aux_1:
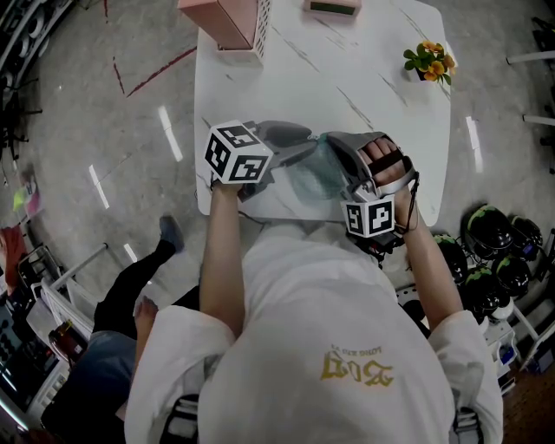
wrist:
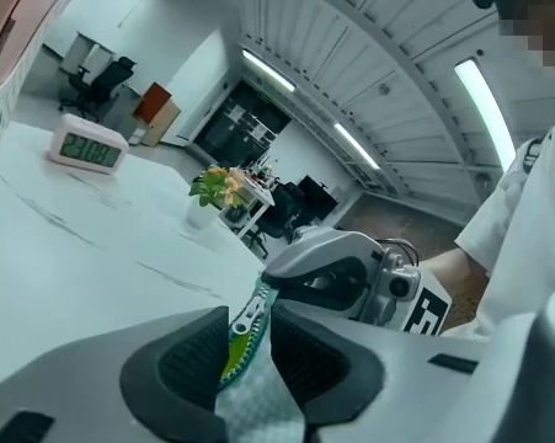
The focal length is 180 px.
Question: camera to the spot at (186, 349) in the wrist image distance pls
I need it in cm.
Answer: 6.5 centimetres

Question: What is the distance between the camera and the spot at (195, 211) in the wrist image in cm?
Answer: 37.8 centimetres

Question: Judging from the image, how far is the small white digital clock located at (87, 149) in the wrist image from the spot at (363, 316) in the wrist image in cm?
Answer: 45.4 centimetres

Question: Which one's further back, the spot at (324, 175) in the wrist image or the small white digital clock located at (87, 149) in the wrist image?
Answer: the spot at (324, 175) in the wrist image

